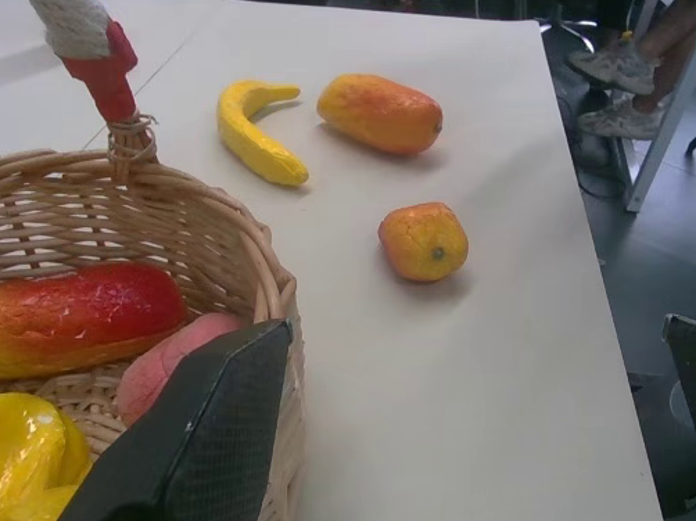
- If you trim the photo inward from its left edge, which gets cut off first, the yellow banana or the mango?
- the yellow banana
- Suppose a caption reads 'the yellow banana appears on the right side of the mango'. Is the caption correct?
- no
